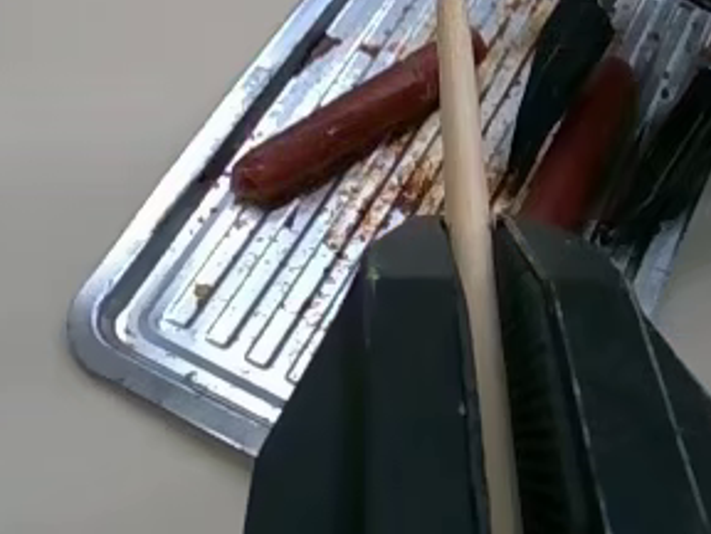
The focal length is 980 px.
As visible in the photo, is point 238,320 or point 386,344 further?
point 238,320

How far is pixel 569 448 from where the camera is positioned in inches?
2.60

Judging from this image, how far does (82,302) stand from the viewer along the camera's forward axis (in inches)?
10.67

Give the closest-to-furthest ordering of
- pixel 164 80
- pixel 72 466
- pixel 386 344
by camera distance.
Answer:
pixel 386 344
pixel 72 466
pixel 164 80

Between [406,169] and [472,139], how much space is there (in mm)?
188

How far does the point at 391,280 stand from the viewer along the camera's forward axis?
78 millimetres

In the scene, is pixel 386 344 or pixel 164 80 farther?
pixel 164 80

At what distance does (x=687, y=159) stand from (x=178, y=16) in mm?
174

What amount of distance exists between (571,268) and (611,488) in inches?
0.83

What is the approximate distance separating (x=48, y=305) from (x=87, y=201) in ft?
0.115

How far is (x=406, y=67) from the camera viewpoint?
303 millimetres

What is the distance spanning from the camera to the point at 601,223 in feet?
0.927

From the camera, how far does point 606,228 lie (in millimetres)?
281

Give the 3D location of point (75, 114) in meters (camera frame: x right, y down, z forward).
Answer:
(-0.088, -0.048, 0.307)

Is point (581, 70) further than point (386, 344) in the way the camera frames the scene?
Yes

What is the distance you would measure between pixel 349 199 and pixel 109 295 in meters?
0.075

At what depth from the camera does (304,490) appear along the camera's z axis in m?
0.067

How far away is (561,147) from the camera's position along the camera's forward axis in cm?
28.9

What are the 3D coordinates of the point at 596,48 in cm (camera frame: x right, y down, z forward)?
(7.2, -6.6, 28.5)

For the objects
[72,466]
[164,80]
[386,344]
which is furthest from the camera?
[164,80]

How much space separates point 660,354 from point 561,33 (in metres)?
0.229

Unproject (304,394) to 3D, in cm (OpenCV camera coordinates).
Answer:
(-0.4, 0.9, 7.4)

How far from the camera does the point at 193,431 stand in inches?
10.20
